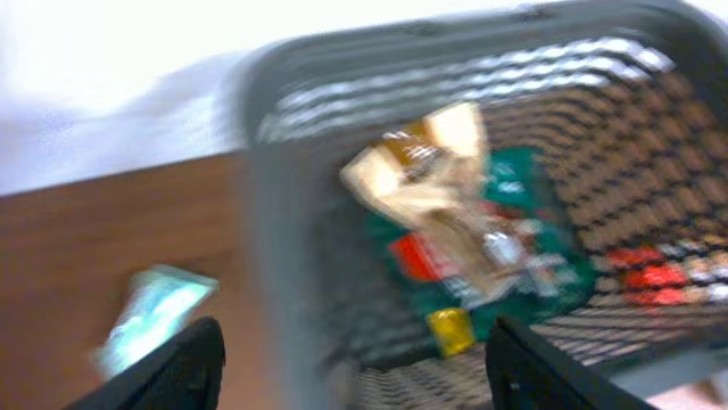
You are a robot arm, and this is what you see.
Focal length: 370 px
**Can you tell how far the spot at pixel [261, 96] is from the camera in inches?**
Roughly 11 in.

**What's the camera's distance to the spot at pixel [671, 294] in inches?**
Its depth is about 15 in.

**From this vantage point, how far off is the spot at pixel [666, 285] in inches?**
It's 15 in away.

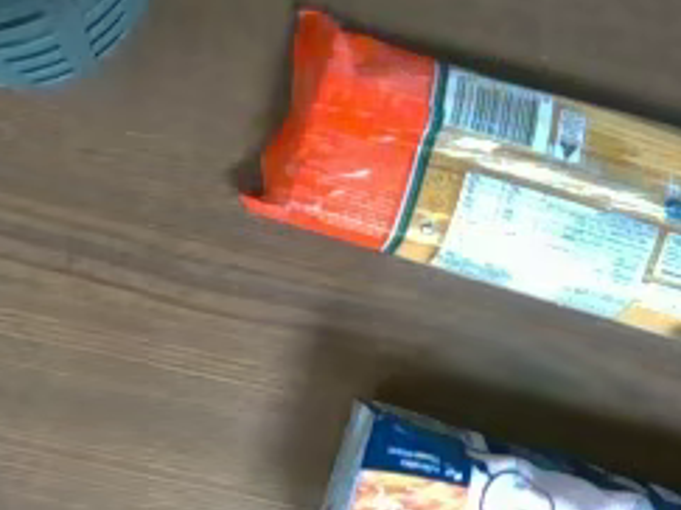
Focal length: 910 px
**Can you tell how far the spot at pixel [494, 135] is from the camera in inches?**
Roughly 15 in.

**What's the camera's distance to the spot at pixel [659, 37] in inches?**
Its depth is about 17 in.

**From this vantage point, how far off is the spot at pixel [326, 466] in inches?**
It's 15 in away.

